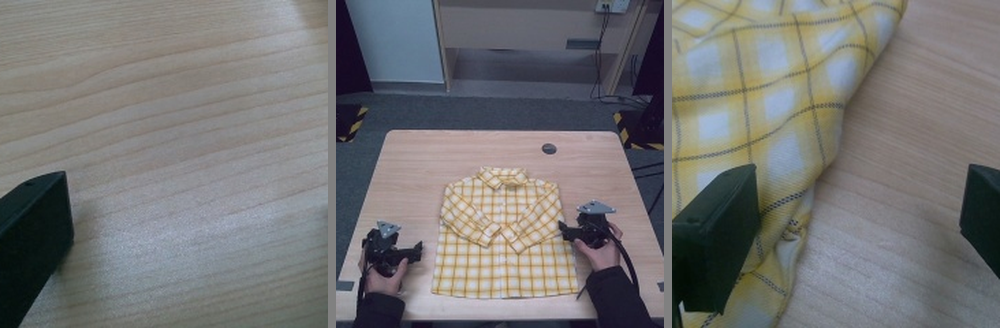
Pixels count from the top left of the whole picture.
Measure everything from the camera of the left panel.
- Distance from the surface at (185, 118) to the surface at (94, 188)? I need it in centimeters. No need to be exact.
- about 4 cm
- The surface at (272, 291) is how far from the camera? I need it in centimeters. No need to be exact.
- about 9 cm
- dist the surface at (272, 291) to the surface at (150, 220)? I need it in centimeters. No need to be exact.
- about 4 cm
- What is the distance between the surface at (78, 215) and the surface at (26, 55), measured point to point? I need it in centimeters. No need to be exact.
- about 8 cm
